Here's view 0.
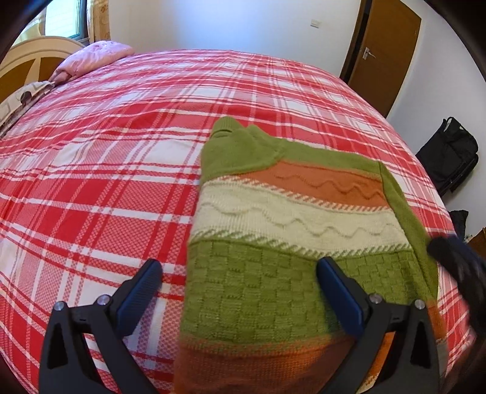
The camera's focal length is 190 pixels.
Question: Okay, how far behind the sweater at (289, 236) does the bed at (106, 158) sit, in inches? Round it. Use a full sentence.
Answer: With the sweater at (289, 236) set to zero depth, the bed at (106, 158) sits at 3 in.

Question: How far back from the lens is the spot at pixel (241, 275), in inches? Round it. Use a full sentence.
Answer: The depth of the spot at pixel (241, 275) is 3 in.

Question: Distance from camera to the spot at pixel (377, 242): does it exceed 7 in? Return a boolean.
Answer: False

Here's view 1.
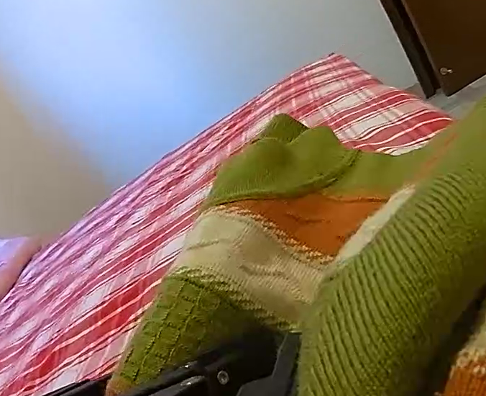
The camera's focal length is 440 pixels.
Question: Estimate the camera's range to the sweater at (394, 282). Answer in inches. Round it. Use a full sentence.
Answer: The distance between the lens and the sweater at (394, 282) is 3 in.

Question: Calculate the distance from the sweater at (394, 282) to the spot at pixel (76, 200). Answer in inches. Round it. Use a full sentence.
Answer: Measured point to point, the sweater at (394, 282) and the spot at pixel (76, 200) are 104 in apart.

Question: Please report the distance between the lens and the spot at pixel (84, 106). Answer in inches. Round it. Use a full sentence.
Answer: Looking through the camera, the spot at pixel (84, 106) is about 92 in away.

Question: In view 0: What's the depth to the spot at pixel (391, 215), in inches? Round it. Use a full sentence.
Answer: The spot at pixel (391, 215) has a depth from the camera of 5 in.

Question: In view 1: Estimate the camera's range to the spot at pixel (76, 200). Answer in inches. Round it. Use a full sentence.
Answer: The distance from the camera to the spot at pixel (76, 200) is 99 in.

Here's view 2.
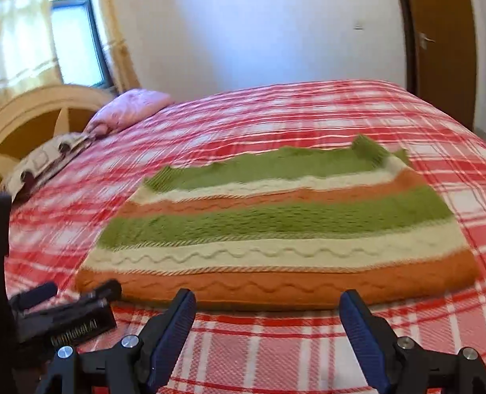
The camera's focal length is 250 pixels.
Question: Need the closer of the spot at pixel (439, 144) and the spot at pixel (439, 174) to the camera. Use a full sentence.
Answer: Between the spot at pixel (439, 144) and the spot at pixel (439, 174), the lens is nearest to the spot at pixel (439, 174).

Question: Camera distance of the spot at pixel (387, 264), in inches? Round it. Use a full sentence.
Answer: From the viewpoint of this photo, the spot at pixel (387, 264) is 7 in away.

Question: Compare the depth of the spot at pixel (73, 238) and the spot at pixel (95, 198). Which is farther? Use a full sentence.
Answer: Of the spot at pixel (73, 238) and the spot at pixel (95, 198), the more distant from the viewpoint is the spot at pixel (95, 198).

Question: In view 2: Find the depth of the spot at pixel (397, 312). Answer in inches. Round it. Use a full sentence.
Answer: Looking through the camera, the spot at pixel (397, 312) is about 6 in away.

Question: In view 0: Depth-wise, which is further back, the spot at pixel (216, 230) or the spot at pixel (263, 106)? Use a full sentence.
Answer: As for the spot at pixel (216, 230) and the spot at pixel (263, 106), the farther away is the spot at pixel (263, 106).

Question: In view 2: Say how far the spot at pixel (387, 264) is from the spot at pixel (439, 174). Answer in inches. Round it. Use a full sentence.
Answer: As the crow flies, the spot at pixel (387, 264) to the spot at pixel (439, 174) is 9 in.

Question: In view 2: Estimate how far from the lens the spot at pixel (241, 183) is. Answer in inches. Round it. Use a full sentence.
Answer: The camera is separated from the spot at pixel (241, 183) by 13 in.

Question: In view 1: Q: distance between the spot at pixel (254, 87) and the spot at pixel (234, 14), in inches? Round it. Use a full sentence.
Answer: The distance separating the spot at pixel (254, 87) and the spot at pixel (234, 14) is roughly 16 in.

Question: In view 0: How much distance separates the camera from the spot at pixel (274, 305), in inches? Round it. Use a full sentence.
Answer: Looking through the camera, the spot at pixel (274, 305) is about 3 in away.

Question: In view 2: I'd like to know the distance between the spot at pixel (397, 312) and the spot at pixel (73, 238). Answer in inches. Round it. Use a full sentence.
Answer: In the real scene, the spot at pixel (397, 312) and the spot at pixel (73, 238) are separated by 19 in, point to point.

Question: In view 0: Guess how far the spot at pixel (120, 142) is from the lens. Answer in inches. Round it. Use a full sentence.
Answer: The range from the camera to the spot at pixel (120, 142) is 7 in.

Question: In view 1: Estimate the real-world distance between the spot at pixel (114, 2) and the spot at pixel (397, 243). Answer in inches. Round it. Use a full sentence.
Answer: The real-world distance between the spot at pixel (114, 2) and the spot at pixel (397, 243) is approximately 95 in.

